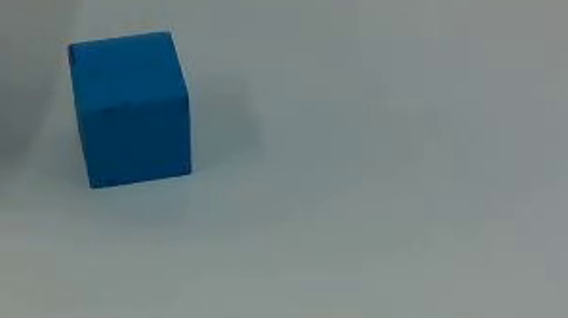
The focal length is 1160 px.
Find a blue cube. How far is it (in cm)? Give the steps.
Position in the image: (130, 92)
Endpoints: (122, 39), (143, 180)
Span in pixels = √((143 - 122)² + (180 - 39)²) = 143 px
Actual span ≈ 6.5 cm
Distance from the camera = focal length × actual span / span in pixels = 1160 × 6.5 / 143 = 52.7 cm
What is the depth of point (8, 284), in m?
0.509
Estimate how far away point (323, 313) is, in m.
0.497
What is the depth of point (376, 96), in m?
0.589
